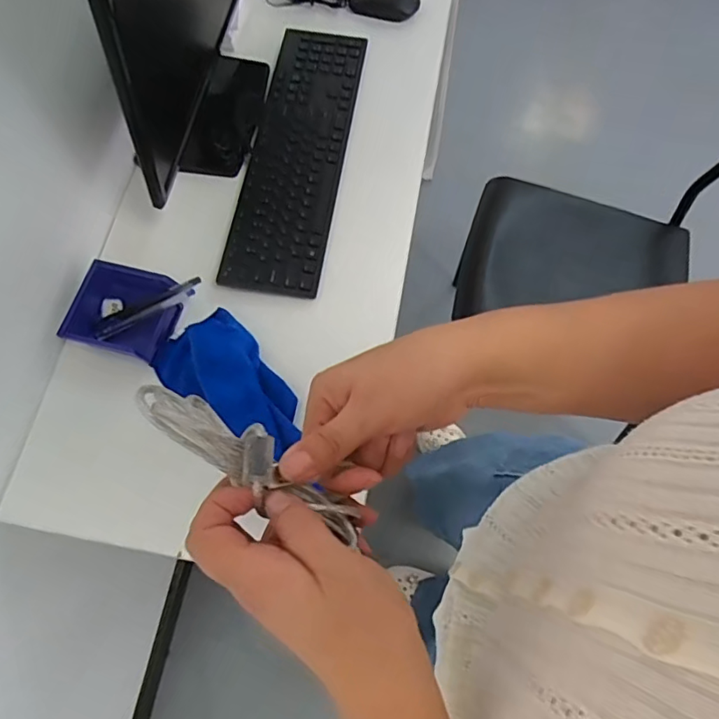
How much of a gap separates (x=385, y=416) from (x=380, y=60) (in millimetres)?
783

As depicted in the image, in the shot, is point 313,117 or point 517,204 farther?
point 517,204

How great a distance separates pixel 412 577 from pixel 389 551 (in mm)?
99

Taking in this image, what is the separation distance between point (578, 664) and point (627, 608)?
1.13 inches

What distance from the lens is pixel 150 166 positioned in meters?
0.586

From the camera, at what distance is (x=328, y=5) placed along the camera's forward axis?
83.0cm

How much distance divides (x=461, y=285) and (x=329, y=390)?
0.915 m

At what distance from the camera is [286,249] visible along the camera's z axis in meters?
0.676

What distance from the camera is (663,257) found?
1071mm

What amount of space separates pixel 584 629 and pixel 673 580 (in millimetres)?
41

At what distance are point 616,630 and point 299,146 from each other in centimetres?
67.9

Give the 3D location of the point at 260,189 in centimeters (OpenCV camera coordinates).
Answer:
(-12.8, -22.0, 70.3)

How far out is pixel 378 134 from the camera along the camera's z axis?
3.262 feet

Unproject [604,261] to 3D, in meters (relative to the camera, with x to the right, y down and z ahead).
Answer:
(0.485, -0.193, 1.079)

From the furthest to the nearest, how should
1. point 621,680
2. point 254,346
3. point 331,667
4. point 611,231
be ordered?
point 611,231
point 254,346
point 331,667
point 621,680

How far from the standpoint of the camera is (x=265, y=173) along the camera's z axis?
71.0cm

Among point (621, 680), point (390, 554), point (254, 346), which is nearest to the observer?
point (621, 680)

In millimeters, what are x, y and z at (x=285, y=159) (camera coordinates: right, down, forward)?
(-97, -264, 720)

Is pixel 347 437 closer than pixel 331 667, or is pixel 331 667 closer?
pixel 331 667

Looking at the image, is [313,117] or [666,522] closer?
[666,522]

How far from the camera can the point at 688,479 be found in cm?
20.4

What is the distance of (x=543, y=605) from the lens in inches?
9.62

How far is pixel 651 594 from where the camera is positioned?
0.191 metres
